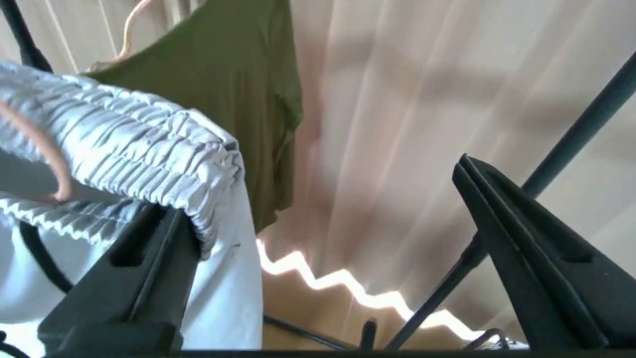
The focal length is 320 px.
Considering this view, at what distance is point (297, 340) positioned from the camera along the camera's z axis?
1019 millimetres

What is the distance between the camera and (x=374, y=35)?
21.61 inches

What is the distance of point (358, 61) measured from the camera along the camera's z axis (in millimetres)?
590

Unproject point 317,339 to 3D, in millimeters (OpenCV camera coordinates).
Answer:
(1, 501, 1011)

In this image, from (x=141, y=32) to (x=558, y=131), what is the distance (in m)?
0.835

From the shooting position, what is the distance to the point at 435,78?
1.907ft

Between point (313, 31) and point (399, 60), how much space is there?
0.531ft

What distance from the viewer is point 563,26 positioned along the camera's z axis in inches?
18.85

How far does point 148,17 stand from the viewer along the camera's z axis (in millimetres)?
606

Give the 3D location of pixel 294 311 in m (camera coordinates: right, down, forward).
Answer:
(-0.075, 0.435, 1.068)

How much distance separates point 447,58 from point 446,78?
1.49 inches

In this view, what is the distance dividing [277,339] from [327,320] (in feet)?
0.573

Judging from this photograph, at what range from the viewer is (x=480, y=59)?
539mm

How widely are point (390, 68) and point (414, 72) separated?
0.045 metres

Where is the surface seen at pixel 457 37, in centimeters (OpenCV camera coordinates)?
(23.0, -23.5, 52.1)

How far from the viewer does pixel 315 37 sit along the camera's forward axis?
0.572 metres

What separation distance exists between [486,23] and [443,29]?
6.3cm

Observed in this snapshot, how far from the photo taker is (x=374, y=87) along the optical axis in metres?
0.621
